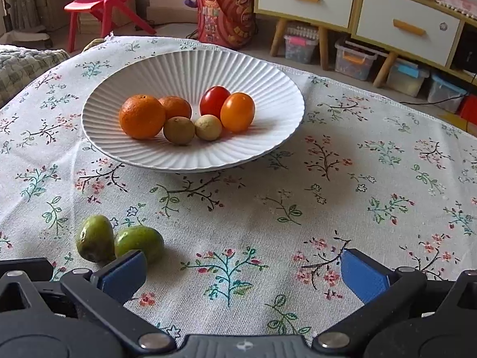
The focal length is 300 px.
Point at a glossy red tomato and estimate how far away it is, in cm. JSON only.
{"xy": [213, 99], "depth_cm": 27.6}
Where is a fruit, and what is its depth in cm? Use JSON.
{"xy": [143, 116], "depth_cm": 23.7}
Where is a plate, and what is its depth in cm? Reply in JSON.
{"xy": [183, 74], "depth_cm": 33.0}
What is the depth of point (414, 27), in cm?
82.5
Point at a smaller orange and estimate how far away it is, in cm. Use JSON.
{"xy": [176, 107], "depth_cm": 27.0}
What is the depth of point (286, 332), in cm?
16.9
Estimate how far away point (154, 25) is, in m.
1.46
